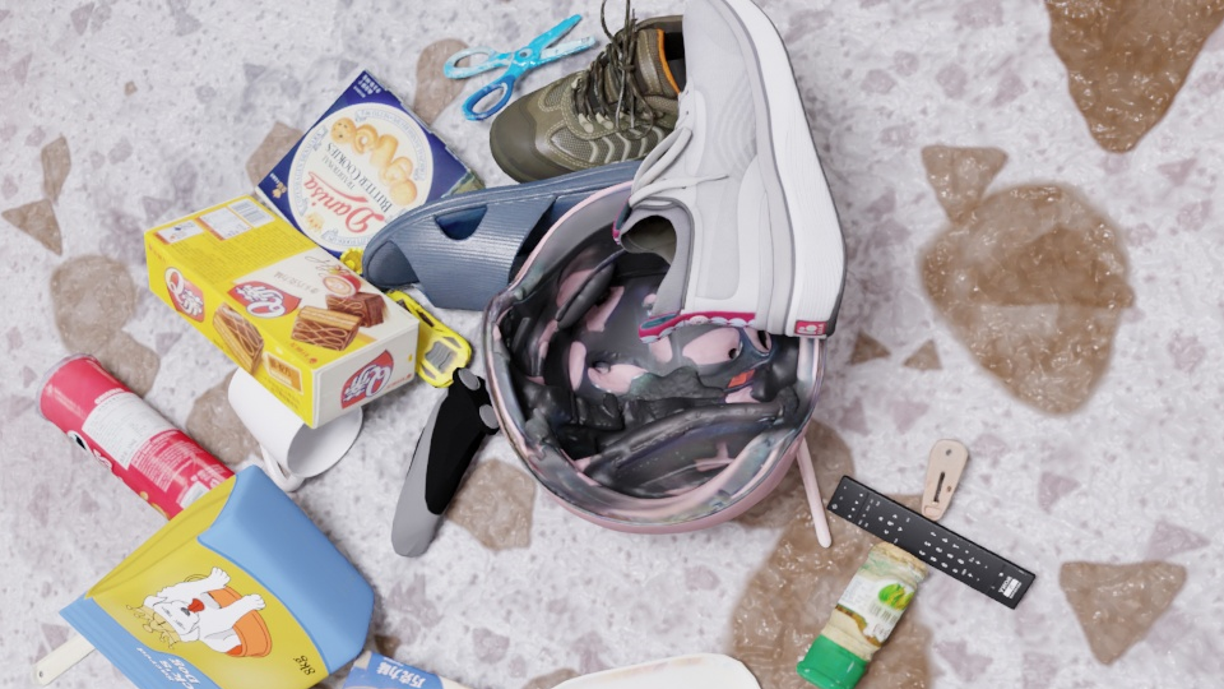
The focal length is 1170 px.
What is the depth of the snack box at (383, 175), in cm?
100.3
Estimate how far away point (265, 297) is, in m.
0.927
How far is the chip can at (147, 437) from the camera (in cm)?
102.2
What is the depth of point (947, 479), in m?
0.808
